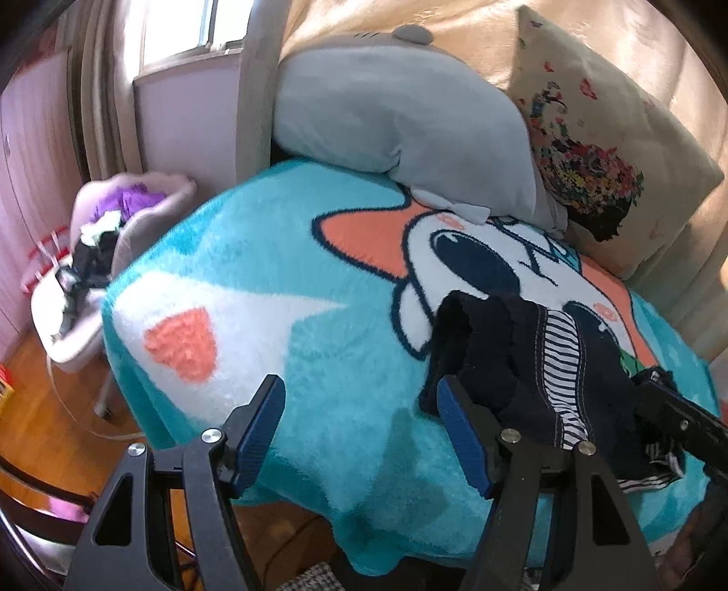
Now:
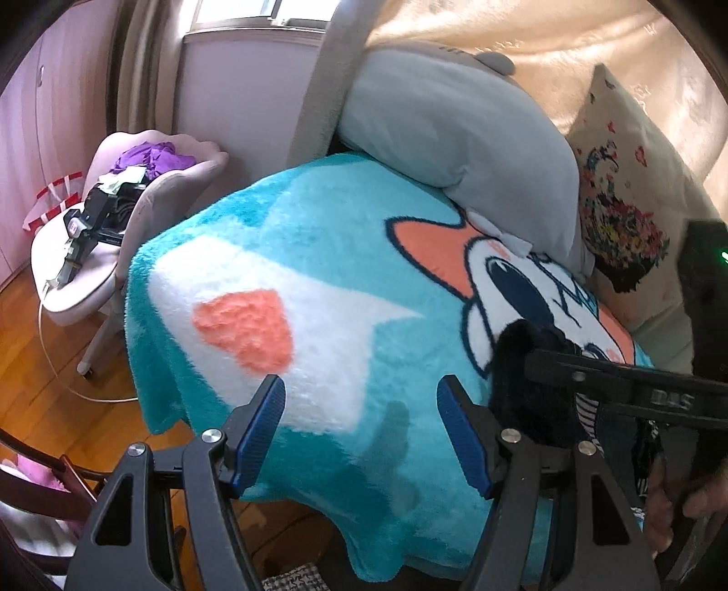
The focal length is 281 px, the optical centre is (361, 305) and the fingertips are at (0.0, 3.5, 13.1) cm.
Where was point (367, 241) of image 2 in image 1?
[291, 244]
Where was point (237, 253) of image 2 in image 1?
[174, 280]
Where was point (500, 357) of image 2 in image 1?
[441, 335]
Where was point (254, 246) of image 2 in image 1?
[188, 271]
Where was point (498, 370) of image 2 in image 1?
[440, 349]
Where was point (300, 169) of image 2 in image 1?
[235, 189]
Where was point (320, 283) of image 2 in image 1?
[244, 293]
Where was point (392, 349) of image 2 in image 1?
[309, 344]
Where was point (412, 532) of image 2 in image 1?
[367, 524]
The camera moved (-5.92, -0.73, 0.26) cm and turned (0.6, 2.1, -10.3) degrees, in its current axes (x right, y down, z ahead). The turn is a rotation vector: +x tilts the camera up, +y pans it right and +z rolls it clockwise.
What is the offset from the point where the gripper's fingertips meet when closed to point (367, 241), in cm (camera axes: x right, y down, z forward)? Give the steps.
Same point in image 1: (291, 244)
Lens distortion: small
Without the rotation = (291, 244) rotated by (-0.6, -2.1, 10.3) degrees = (292, 234)
Disparity in x = 292 − 367 = -75 px
Pixels from centre = 292 − 361 = -69 px
Depth = (focal length × move right − pixels from centre × move ahead) / disparity = (281 × (-5.92) − (-69) × 0.26) / (-75) = (-1663.52 − (-17.94)) / (-75) = -1645.58 / (-75) = 21.9 cm
Right of the camera = (x − centre x) × depth / focal length = (367 − 361) × 21.9 / 281 = 0.5 cm
Down from the camera = (y − centre y) × depth / focal length = (241 − 305) × 21.9 / 281 = -5.0 cm
From the fingertips = (right, down, depth) − fingertips = (0.5, -5.0, 21.9) − (0.0, 3.5, 13.1) = (0.5, -8.5, 8.8) cm
Would the fingertips close on that exact spot? no
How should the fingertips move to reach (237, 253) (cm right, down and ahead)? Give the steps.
Same point in image 1: (174, 280)
Lens distortion: too large to triangulate
Estimated depth ≈ 16.8 cm
Right of the camera ≈ -8.1 cm
Down from the camera ≈ -3.4 cm
From the fingertips = (right, down, depth) − fingertips = (-8.1, -3.4, 16.8) − (0.0, 3.5, 13.1) = (-8.1, -6.9, 3.7) cm
Would the fingertips close on that exact spot? no
